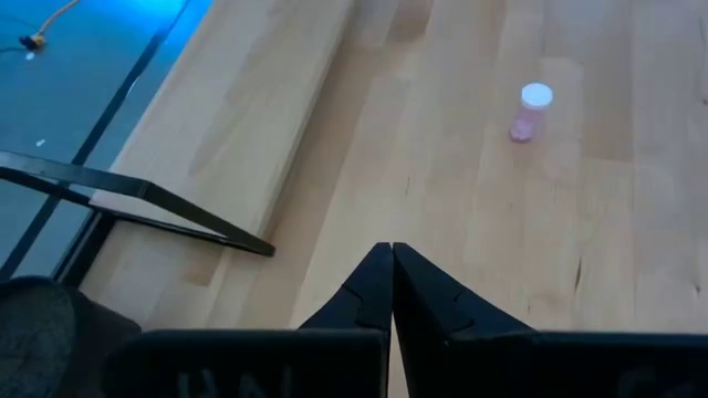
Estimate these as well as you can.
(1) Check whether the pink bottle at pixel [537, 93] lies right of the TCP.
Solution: yes
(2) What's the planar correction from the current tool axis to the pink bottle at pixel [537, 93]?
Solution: right by 15.3 centimetres / up by 3.8 centimetres
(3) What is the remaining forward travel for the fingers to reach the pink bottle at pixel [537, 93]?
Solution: approx. 24.3 centimetres
